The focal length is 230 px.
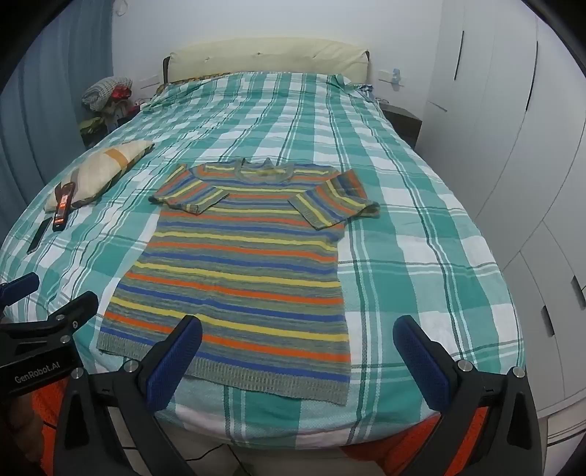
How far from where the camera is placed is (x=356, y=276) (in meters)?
0.349

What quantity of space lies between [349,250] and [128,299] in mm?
385

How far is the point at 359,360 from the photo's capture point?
0.865 feet

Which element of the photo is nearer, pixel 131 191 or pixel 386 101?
pixel 131 191

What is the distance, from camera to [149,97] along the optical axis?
1.403m

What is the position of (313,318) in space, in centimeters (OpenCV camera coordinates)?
(2.2, 8.8, 29.7)

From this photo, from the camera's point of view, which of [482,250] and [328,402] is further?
[482,250]

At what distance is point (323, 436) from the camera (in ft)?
0.744

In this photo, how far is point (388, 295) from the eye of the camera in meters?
0.324

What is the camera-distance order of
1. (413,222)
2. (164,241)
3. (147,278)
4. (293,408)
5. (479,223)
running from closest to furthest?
(293,408)
(147,278)
(164,241)
(413,222)
(479,223)

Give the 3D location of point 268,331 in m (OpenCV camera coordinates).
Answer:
(-0.037, 0.103, 0.281)

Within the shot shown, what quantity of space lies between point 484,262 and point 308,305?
38.5 centimetres

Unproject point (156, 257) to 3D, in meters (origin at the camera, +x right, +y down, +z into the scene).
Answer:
(-0.247, 0.007, 0.345)

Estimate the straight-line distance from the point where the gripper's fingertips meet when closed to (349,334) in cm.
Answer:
18.6

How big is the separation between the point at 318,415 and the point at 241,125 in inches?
39.26

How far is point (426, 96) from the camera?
1.398 m

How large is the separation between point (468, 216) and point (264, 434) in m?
0.608

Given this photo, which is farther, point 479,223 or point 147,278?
point 479,223

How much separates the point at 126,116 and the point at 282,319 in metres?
2.373

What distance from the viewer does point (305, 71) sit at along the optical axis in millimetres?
1242

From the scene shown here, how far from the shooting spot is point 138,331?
25.9 centimetres

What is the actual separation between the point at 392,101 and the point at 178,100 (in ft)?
5.572

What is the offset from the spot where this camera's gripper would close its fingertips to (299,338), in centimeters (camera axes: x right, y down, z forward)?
(0.3, 7.4, 14.9)

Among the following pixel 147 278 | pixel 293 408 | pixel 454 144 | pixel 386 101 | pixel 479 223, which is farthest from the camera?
pixel 386 101

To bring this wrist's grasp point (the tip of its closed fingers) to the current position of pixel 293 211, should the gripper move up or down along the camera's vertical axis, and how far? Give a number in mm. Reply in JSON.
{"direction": "up", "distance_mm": 119}

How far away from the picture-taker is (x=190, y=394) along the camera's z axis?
230mm

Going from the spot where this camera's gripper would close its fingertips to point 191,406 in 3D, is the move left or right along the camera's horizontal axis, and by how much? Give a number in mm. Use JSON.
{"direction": "left", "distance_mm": 141}
